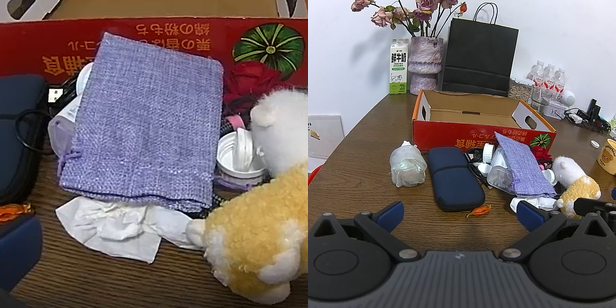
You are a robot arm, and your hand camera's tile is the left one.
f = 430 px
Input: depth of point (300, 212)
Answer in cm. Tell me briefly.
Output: 20.3 centimetres or so.
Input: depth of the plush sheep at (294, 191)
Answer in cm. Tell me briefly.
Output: 21.2 centimetres or so.
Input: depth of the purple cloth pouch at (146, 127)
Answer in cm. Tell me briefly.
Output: 28.1 centimetres or so.
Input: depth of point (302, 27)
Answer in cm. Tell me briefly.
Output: 31.6 centimetres or so.
